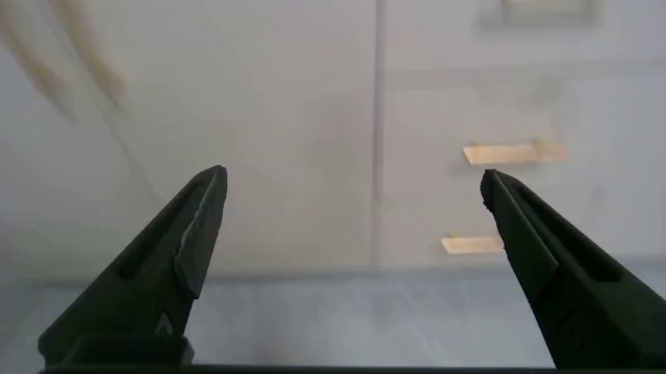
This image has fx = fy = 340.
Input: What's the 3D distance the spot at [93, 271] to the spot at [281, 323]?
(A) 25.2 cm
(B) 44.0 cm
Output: (B) 44.0 cm
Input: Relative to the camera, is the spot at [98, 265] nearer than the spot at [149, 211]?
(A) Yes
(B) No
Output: (B) No
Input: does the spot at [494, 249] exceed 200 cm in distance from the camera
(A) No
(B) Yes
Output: (A) No
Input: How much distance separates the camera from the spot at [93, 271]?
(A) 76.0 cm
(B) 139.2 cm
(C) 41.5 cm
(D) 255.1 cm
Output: (A) 76.0 cm
